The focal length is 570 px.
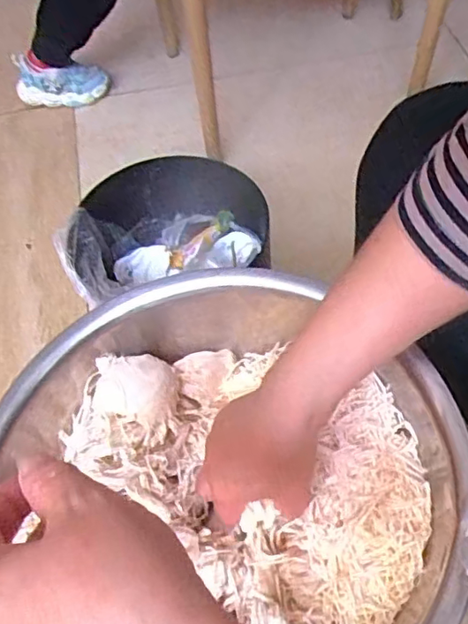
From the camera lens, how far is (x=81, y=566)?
156mm

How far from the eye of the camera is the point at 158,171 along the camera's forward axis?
0.721 metres

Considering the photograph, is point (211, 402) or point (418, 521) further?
point (211, 402)

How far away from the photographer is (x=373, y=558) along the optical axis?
0.369 meters

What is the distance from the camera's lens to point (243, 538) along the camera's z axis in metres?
0.410

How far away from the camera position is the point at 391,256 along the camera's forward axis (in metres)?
0.320

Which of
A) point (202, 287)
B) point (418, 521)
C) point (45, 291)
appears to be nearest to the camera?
point (418, 521)

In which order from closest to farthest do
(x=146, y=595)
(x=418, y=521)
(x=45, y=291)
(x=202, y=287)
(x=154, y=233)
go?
(x=146, y=595)
(x=418, y=521)
(x=202, y=287)
(x=154, y=233)
(x=45, y=291)

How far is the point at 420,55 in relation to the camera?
0.986m

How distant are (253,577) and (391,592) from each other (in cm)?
9.4

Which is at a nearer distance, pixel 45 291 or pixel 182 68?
pixel 45 291

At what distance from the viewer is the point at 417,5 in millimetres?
1286

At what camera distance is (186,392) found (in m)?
0.478

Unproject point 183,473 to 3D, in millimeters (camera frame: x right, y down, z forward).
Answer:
(-41, 130, 449)

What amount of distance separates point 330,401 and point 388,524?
10.3 centimetres

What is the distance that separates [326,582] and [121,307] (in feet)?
0.837

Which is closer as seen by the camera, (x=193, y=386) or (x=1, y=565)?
(x=1, y=565)

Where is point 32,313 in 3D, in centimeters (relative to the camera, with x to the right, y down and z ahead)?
(-30.7, 0.5, 88.5)

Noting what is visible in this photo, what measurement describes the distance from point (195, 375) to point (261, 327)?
69 millimetres

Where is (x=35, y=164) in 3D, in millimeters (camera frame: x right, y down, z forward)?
(-376, -277, 1132)

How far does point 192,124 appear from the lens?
4.059ft

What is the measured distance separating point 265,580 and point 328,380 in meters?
0.155

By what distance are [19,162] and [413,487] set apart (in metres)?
0.998
